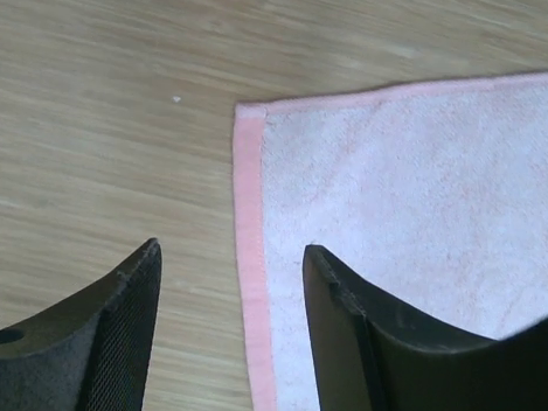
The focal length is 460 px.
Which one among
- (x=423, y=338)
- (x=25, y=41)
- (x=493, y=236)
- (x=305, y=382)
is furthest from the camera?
(x=305, y=382)

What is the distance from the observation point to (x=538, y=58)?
0.243m

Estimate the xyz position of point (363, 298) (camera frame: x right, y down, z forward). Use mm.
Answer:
(18, 19, 96)

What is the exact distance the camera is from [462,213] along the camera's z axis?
271 millimetres

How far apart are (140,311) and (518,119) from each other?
0.230m

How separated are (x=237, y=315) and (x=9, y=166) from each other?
160mm

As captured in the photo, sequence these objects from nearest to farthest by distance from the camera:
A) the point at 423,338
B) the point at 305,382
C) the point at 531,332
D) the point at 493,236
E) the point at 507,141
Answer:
the point at 531,332 < the point at 423,338 < the point at 507,141 < the point at 493,236 < the point at 305,382

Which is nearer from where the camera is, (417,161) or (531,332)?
(531,332)

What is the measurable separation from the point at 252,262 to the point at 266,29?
0.132 m

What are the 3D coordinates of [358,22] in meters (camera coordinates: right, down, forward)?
(0.042, -0.092, 0.231)

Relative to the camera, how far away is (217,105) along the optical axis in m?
0.241

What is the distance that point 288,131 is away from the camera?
248mm

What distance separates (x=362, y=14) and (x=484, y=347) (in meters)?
0.216

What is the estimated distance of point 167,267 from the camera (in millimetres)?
274

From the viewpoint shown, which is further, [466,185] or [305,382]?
[305,382]

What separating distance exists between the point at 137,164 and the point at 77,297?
167 millimetres

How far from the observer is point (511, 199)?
0.886ft

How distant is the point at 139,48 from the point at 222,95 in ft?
0.159

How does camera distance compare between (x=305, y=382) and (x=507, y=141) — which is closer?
(x=507, y=141)

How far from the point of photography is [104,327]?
0.079m

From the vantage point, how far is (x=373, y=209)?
0.267 meters

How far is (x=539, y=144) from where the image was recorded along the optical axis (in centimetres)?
25.9

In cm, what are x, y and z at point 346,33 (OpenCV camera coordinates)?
(3.7, -8.7, 23.2)
